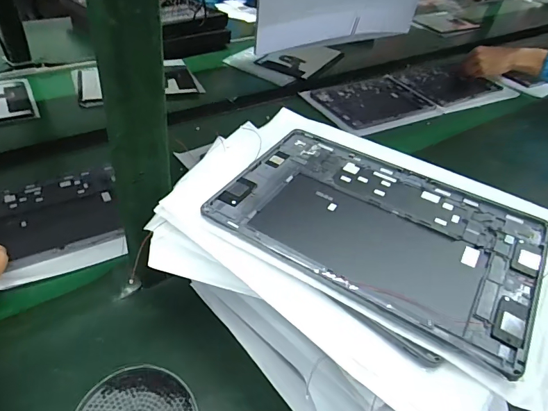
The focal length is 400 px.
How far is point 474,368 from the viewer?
0.264m

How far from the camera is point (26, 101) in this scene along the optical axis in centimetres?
80.0

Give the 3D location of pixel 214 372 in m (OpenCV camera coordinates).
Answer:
(-0.064, 0.178, 0.428)

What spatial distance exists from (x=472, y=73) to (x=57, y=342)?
3.761ft

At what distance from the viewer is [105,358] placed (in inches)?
16.59

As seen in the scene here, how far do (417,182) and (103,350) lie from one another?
14.54 inches

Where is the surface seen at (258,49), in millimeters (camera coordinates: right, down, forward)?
(-34, -327, 845)

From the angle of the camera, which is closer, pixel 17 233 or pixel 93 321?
pixel 93 321

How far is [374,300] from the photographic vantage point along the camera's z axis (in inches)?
11.36

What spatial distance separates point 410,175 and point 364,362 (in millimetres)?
200

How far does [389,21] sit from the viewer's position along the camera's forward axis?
100.3 centimetres

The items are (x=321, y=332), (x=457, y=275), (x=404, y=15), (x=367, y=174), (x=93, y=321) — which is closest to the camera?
(x=321, y=332)

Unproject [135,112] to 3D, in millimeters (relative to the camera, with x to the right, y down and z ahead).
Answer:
(-119, -80, 339)

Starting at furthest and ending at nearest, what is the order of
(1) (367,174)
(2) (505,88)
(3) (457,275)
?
(2) (505,88) → (1) (367,174) → (3) (457,275)

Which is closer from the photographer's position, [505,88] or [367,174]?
[367,174]

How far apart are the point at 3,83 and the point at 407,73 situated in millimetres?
998

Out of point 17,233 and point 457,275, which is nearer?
point 457,275

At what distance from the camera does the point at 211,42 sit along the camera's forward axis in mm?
1131

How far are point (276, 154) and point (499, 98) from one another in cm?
96.1

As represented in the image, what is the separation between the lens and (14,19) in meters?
0.838

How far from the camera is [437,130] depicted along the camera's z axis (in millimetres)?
933

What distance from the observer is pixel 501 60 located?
1.096 meters

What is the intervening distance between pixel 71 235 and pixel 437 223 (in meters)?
0.463
